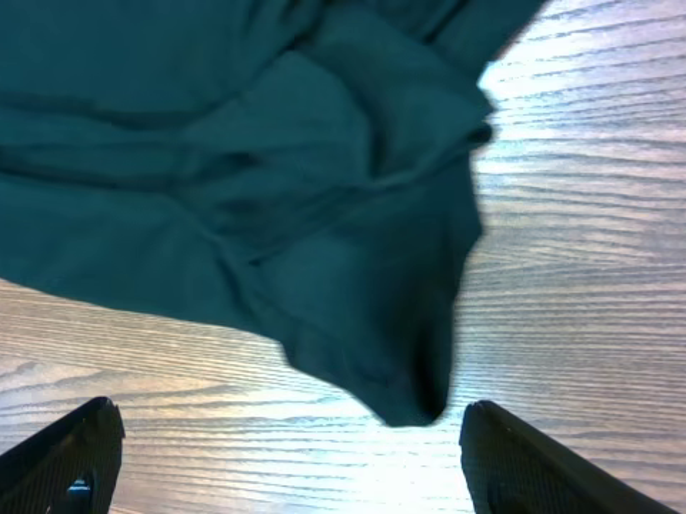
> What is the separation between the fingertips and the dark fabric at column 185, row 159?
23.2 centimetres
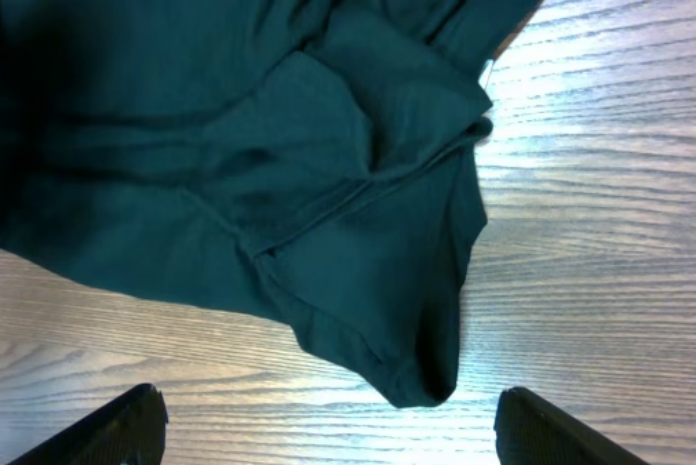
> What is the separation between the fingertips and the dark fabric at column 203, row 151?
24.5 centimetres
